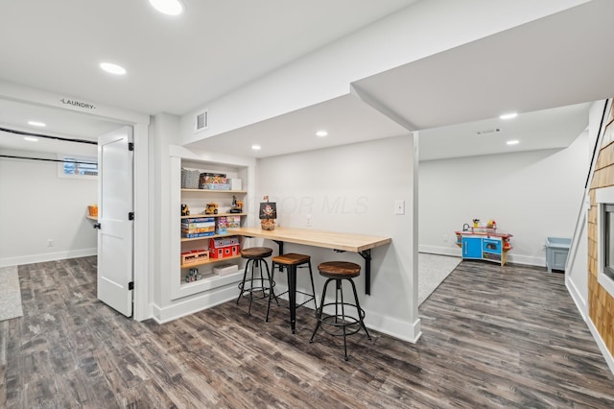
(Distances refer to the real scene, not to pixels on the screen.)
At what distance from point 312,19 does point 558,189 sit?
19.7 feet

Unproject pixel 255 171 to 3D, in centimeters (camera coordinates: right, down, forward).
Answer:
(-74, -48, 384)

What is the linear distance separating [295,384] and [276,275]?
5.87 ft

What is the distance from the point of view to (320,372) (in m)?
1.99

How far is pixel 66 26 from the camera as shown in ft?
4.76

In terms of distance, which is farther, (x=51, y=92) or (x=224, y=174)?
(x=224, y=174)

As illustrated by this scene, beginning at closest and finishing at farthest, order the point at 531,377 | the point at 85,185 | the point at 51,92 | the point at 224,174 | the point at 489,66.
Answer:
the point at 489,66 < the point at 531,377 < the point at 51,92 < the point at 224,174 < the point at 85,185

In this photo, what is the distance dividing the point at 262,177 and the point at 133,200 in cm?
160

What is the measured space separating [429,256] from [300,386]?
16.7 ft

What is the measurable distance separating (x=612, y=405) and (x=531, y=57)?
2.19 meters

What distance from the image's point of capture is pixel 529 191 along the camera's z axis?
17.3ft

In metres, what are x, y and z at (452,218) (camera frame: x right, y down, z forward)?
(3.40, 0.33, 6.20)

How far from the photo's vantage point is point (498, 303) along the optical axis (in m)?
3.37

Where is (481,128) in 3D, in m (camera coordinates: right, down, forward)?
(2.39, -1.05, 3.64)

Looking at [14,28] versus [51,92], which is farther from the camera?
[51,92]

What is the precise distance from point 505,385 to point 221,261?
325 cm

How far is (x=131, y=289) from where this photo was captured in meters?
2.94

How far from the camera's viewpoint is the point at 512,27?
1.03 metres

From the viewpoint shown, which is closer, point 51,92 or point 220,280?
point 51,92

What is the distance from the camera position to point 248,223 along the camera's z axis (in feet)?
12.5

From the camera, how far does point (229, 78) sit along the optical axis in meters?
2.06

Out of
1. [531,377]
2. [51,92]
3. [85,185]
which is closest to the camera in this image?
[531,377]

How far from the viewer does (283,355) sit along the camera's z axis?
221cm
